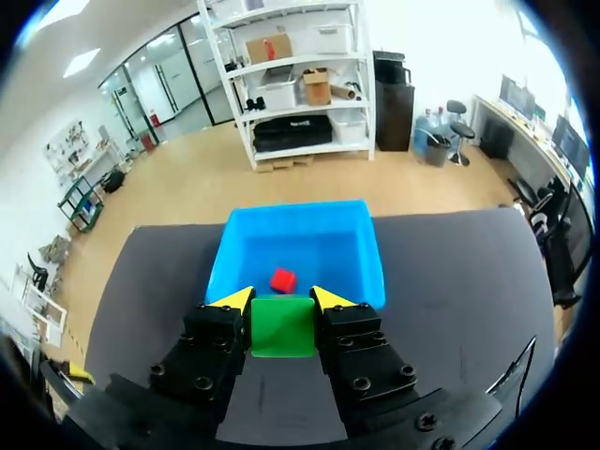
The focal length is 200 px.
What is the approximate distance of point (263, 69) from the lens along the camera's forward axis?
1.434 metres

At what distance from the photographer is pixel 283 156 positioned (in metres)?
1.735

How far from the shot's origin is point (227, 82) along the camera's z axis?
1.241 meters

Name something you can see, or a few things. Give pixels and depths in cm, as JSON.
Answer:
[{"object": "blue box", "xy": [366, 251], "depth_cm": 27.8}, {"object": "green cube", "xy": [281, 326], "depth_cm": 9.9}]

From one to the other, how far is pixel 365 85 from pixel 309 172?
94.8 centimetres

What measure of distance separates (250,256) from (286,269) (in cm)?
7.2

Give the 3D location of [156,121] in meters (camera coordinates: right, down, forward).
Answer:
(-2.659, -1.943, 2.940)

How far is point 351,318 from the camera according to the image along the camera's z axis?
8.4cm

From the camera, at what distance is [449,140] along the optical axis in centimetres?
131.0

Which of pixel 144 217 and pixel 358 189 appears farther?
pixel 144 217

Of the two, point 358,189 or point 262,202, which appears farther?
point 262,202

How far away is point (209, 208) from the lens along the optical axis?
1.633 m

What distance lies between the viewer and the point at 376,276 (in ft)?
0.723

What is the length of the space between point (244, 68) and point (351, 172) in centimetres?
120.6

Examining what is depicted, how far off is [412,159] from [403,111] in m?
0.475

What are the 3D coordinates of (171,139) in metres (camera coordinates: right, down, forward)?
(-2.385, -1.604, 3.249)

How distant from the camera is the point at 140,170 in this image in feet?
9.009

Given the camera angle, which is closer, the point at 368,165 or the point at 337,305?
the point at 337,305
